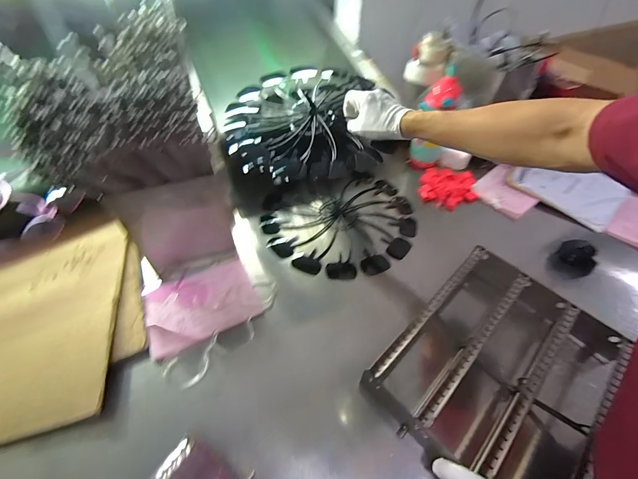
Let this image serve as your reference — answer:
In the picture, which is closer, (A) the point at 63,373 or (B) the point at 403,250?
(A) the point at 63,373

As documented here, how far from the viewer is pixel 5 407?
38.9cm

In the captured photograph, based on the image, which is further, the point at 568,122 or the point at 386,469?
the point at 386,469

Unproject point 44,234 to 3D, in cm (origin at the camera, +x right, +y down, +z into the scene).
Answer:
(-49.2, -1.0, 54.3)

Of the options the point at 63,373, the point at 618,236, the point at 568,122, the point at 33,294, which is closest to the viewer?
the point at 568,122

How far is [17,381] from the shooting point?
408 millimetres

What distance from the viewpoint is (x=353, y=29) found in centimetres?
84.0

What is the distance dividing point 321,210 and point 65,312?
0.48m

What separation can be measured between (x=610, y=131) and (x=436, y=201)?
16.89 inches

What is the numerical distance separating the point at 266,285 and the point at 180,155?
257 millimetres

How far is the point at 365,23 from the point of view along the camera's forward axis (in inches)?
32.92

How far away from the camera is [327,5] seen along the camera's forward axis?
2.498 feet

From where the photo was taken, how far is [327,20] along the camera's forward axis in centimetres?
78.9

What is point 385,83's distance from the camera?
0.77 m

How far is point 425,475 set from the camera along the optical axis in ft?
1.23

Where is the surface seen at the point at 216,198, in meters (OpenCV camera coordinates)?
(-0.222, -0.089, 0.658)

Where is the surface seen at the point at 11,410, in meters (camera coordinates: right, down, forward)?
(-0.395, 0.218, 0.388)

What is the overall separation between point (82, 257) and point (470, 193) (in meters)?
0.80

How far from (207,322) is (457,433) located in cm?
51.8

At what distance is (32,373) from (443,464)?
544 mm

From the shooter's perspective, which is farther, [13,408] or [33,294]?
[33,294]

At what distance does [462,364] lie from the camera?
0.40 meters

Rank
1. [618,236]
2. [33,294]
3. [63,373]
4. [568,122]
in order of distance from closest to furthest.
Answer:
[568,122] < [63,373] < [33,294] < [618,236]
